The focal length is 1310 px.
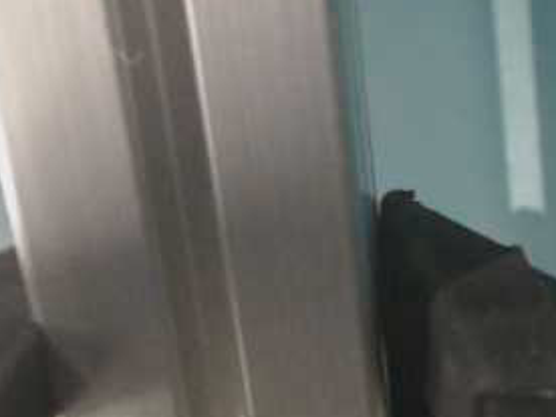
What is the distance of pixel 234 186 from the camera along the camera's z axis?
0.110m

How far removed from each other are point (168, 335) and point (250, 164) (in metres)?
0.017

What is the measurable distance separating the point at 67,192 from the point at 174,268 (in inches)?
0.47

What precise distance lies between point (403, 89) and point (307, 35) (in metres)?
0.386

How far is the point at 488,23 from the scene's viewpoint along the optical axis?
1.551 feet

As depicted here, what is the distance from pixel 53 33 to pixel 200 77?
0.041ft

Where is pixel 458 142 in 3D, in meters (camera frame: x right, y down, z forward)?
(0.067, -0.025, 0.495)

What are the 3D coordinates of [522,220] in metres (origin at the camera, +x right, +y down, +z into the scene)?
(0.093, 0.005, 0.507)

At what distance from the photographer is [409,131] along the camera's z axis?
0.494m

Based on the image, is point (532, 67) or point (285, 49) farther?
point (532, 67)

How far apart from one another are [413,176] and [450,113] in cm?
2.9

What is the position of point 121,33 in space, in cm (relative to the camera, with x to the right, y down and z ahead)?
(-1.3, -1.4, 10.5)

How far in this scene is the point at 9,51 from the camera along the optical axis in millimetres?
106

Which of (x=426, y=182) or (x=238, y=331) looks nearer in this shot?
(x=238, y=331)

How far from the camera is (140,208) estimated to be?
11.0cm

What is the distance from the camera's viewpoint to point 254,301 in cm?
11.3

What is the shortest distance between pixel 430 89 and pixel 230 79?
0.386 m

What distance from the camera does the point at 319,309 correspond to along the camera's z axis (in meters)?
0.113

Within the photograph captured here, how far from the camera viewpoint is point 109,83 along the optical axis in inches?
4.17

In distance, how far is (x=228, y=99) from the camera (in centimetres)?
10.7

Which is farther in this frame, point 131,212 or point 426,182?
point 426,182
